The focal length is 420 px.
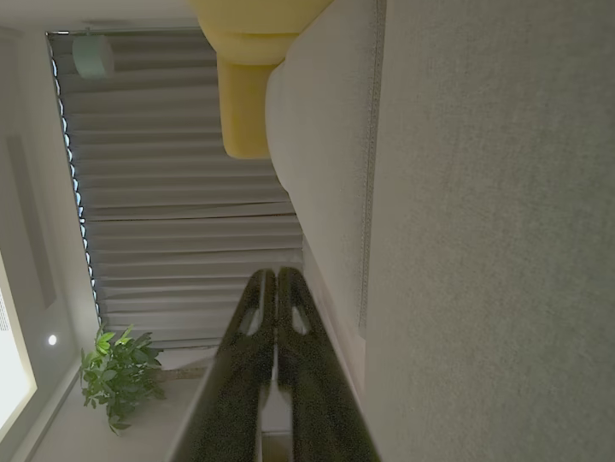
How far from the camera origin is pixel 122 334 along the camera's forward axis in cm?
351.2

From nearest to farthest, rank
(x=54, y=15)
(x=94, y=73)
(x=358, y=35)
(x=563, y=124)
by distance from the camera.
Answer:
(x=563, y=124)
(x=358, y=35)
(x=54, y=15)
(x=94, y=73)

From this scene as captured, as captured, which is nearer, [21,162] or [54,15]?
[54,15]

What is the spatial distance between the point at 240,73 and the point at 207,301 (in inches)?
88.62

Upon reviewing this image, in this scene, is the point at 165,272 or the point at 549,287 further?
the point at 165,272

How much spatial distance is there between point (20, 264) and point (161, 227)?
3.839 feet

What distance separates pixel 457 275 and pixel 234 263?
12.485 ft

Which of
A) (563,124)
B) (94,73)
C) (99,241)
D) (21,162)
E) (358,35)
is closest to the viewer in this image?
(563,124)

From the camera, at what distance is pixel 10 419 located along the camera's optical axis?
2.742 metres

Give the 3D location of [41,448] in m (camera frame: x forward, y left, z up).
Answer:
(2.921, 1.998, -1.637)

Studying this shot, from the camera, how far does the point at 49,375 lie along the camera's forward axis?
11.404 ft

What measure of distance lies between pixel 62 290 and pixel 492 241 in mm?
4305

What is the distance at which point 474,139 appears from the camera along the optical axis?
217 millimetres

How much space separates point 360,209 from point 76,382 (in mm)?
4089

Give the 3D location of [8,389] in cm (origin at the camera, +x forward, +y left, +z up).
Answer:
(294.5, 226.8, -120.2)

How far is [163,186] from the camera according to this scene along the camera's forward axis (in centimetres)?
366.0

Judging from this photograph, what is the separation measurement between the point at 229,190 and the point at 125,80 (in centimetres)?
122.2

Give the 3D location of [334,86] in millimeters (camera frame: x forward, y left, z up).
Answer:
(661, -40, 220)

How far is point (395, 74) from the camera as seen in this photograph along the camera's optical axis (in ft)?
1.129

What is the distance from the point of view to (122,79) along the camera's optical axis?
3.369m

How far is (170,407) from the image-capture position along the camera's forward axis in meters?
3.380

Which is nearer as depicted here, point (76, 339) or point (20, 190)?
point (20, 190)

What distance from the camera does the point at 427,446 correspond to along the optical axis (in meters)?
0.276
